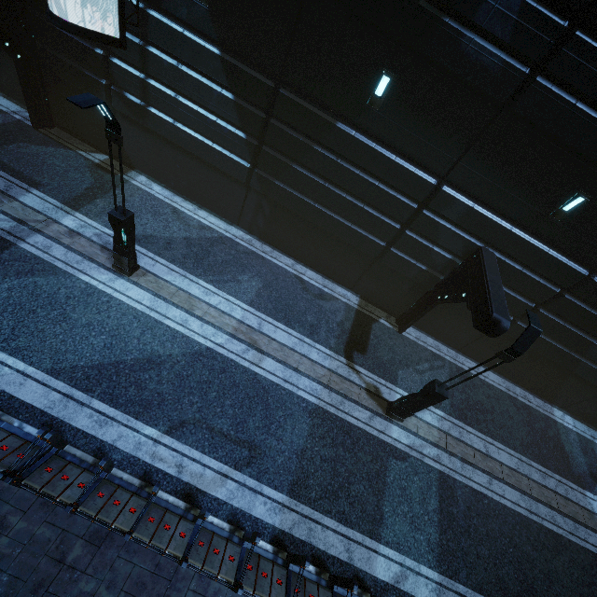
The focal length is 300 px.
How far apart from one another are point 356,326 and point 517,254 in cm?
625

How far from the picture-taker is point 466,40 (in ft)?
23.8

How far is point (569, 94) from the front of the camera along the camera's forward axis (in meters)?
7.35

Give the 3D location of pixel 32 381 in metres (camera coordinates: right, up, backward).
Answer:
(-6.70, -2.08, -7.51)

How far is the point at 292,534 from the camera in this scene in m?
7.67

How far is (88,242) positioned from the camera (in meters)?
10.3

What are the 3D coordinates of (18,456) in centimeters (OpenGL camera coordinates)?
(-585, -330, -623)

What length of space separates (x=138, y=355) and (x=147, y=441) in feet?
8.00

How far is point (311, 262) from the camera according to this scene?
1370cm

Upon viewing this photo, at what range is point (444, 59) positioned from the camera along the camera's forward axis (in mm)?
7594

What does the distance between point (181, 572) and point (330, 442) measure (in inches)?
190

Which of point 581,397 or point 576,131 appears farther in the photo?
point 581,397

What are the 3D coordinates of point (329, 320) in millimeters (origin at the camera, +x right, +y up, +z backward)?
(1303, -914, -12445)

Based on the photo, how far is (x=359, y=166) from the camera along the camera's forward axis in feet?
33.0

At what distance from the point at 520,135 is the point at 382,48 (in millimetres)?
4478

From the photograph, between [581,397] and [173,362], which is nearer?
[173,362]

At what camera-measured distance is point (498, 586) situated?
8.83 metres

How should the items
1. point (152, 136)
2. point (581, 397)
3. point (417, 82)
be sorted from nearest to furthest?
point (417, 82)
point (152, 136)
point (581, 397)

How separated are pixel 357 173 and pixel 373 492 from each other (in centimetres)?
1023

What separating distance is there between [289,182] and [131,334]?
7.53 meters

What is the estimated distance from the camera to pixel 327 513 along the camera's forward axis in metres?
8.26

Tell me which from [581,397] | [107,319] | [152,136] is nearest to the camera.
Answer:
[107,319]

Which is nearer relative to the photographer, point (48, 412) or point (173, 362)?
point (48, 412)
